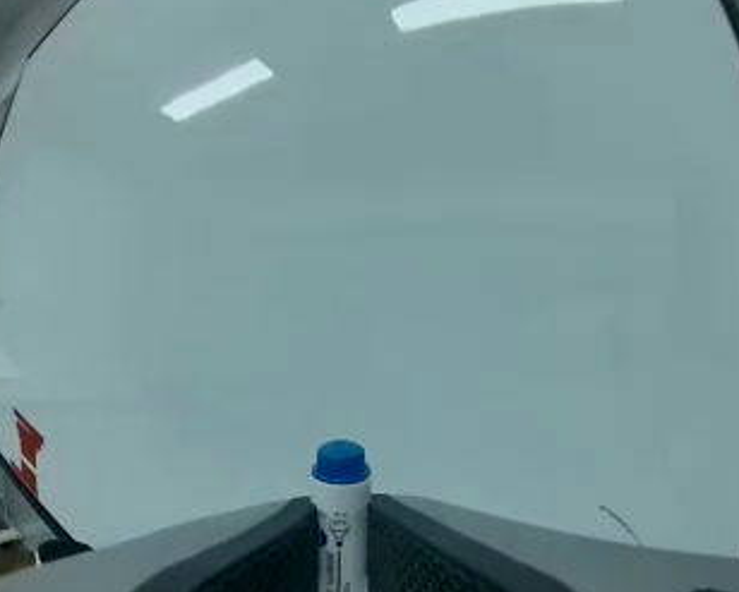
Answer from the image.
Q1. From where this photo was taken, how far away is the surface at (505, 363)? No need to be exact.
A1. Roughly 14 cm from the viewpoint.

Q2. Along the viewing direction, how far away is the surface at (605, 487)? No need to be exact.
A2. Maybe 12 cm.

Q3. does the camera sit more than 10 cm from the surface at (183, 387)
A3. Yes.

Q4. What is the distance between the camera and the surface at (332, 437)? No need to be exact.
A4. That's 17 cm.

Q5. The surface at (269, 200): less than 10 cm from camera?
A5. No.

